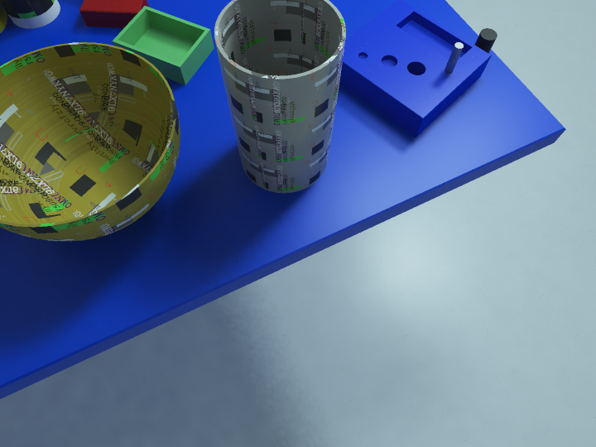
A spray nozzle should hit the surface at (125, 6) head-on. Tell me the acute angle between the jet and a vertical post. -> 0 degrees
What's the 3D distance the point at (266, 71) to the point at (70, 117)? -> 21.4 cm
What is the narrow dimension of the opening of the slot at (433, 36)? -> 3.5 cm
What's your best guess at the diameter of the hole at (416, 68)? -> 2.1 cm
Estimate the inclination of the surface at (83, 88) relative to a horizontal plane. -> 66 degrees
